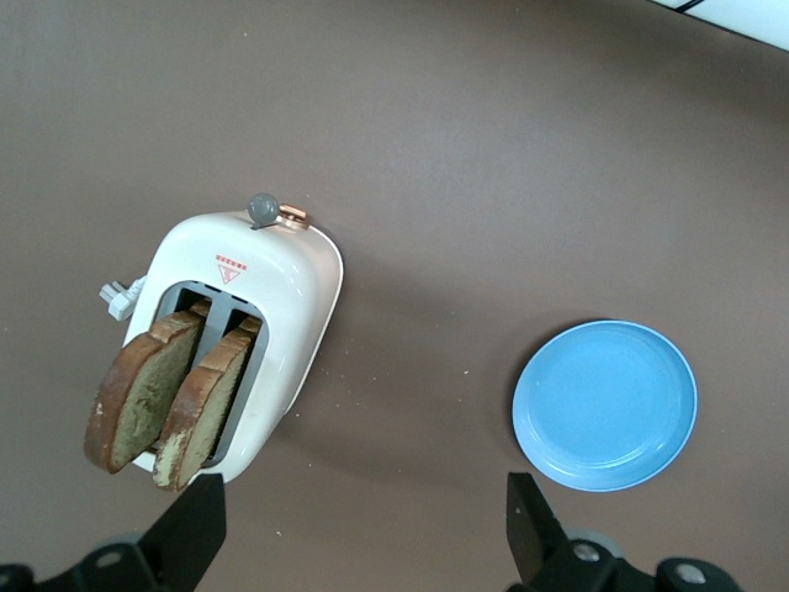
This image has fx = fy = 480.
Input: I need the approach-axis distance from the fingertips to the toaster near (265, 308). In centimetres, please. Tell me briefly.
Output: Around 20.2 centimeters forward.
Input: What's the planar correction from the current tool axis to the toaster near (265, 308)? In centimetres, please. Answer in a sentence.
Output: You'd move 9.1 centimeters to the left and 3.9 centimeters up.
